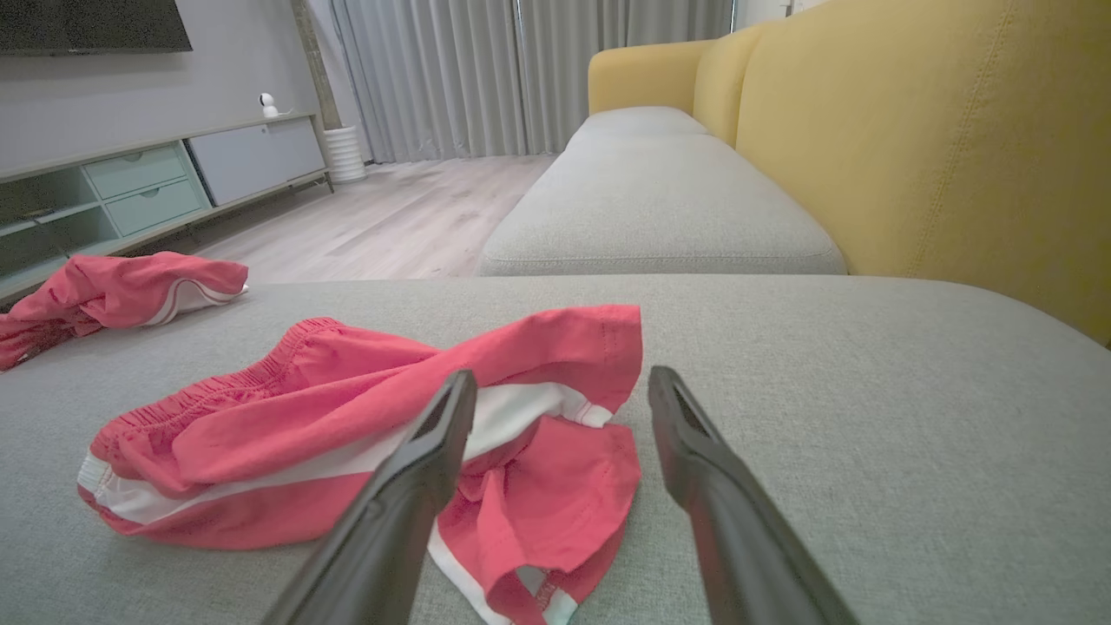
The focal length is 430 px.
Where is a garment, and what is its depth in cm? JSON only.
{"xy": [109, 292], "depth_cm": 39.9}
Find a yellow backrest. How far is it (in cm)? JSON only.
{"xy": [923, 122], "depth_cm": 47.0}
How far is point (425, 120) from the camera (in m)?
3.645
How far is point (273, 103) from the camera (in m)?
2.553
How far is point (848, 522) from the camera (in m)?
0.196
